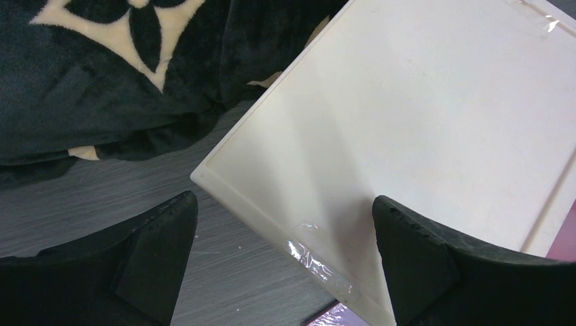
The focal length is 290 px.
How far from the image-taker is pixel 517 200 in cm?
15.8

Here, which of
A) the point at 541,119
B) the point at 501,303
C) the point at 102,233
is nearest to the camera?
the point at 501,303

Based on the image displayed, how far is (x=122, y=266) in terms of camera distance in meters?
0.08

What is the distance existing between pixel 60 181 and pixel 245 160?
34.5cm

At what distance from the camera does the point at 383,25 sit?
0.575 feet

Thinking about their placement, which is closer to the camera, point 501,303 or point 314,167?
point 501,303

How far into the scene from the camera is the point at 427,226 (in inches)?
3.85

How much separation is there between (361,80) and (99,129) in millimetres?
285

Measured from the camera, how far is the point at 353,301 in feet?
0.46

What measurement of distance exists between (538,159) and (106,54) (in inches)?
12.63

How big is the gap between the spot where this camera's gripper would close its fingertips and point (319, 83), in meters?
0.07

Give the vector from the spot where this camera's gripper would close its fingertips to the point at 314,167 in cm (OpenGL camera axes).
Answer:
(1.6, 1.7, -0.4)

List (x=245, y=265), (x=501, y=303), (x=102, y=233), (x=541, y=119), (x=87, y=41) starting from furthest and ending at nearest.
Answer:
(x=245, y=265) → (x=87, y=41) → (x=541, y=119) → (x=102, y=233) → (x=501, y=303)

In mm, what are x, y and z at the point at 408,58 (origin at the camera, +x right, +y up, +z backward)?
(71, 63, -173)

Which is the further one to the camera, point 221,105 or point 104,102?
point 221,105

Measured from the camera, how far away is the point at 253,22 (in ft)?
0.87

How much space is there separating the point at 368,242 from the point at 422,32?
0.427ft

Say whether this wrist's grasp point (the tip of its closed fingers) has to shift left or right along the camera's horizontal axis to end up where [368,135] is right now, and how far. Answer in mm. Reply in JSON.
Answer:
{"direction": "right", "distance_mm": 46}

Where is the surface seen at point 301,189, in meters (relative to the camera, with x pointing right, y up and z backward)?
(0.007, -0.013, -0.150)

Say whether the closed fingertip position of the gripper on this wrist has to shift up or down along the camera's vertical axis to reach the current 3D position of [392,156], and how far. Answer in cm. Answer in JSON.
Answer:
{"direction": "up", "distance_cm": 2.2}

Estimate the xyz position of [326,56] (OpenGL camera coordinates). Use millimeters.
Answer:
(22, 62, -167)

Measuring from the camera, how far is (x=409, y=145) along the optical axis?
0.16 metres

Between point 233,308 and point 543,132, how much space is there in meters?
0.34

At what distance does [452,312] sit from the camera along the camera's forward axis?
77 millimetres

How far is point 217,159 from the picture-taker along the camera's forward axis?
146 mm

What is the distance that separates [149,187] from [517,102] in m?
0.38
